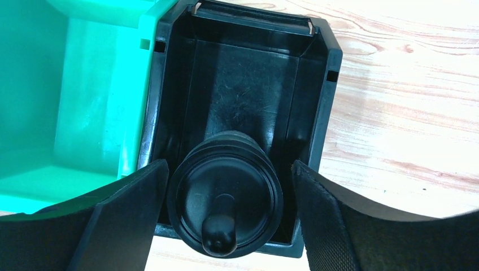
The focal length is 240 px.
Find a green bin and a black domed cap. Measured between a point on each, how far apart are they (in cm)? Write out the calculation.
Green bin: pixel (77, 43), depth ≈ 22.7 cm
Black domed cap: pixel (225, 195), depth ≈ 12.0 cm
Difference in the image plane ≈ 18.5 cm
Depth difference = 22.7 - 12.0 = 10.7 cm
Distance = √(difference in the image plane² + depth difference²) = √(18.5² + 10.7²) = 21.4 cm
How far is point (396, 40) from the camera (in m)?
0.231
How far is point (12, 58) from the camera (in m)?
0.177
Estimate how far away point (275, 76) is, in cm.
23.0
